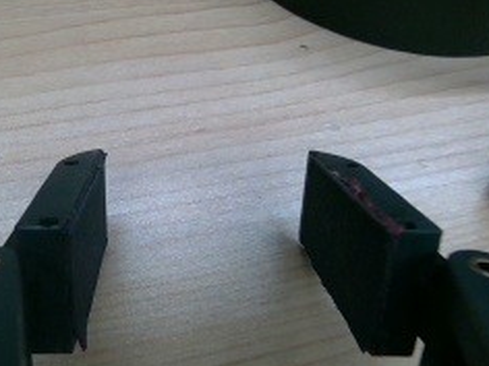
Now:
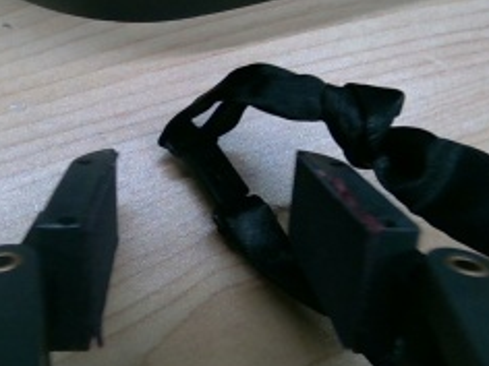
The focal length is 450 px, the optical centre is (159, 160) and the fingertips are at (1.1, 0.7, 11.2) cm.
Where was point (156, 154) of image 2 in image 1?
[482, 187]
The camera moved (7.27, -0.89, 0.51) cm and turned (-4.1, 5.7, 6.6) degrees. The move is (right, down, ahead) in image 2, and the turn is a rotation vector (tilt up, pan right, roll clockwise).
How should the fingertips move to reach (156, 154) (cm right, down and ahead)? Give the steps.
Same point in image 1: (482, 187)
Lens distortion: small
With the camera's turn undone = (482, 187) rotated by (4.1, -5.7, -6.6) degrees = (418, 122)
Disparity in x = 418 - 156 = 262 px
Pixels from centre = 418 - 159 = 259 px
Depth = (focal length · move right - pixels from centre · move ahead) / disparity = (450 · 7.27 - 259 · 0.51) / 262 = (3271.5 - 132.09) / 262 = 3139.41 / 262 = 12.0 cm
Right of the camera = (x - centre x) · depth / focal length = (156 - 159) · 12.0 / 450 = -0.1 cm
Down from the camera = (y - centre y) · depth / focal length = (154 - 160) · 12.0 / 450 = -0.2 cm
Offset = (right, down, depth) - fingertips = (-0.1, -0.2, 12.0) - (1.1, 0.7, 11.2) = (-1.2, -0.9, 0.8) cm
If I closed now, would that point be between the fingertips? maybe
